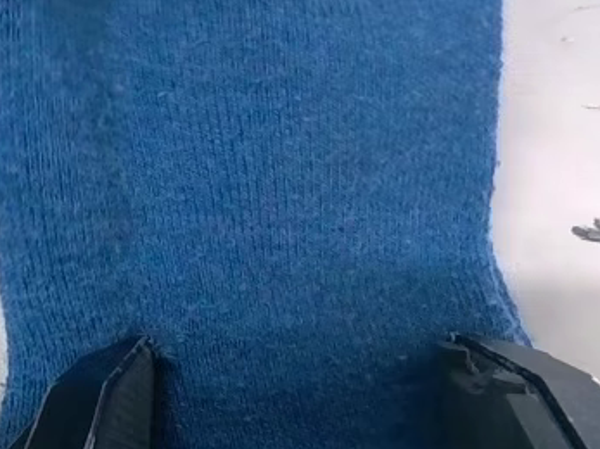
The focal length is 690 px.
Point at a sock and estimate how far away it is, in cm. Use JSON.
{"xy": [234, 73], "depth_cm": 10.3}
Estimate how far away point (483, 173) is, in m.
0.105
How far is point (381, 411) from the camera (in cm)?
9.6
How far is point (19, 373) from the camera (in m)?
0.098
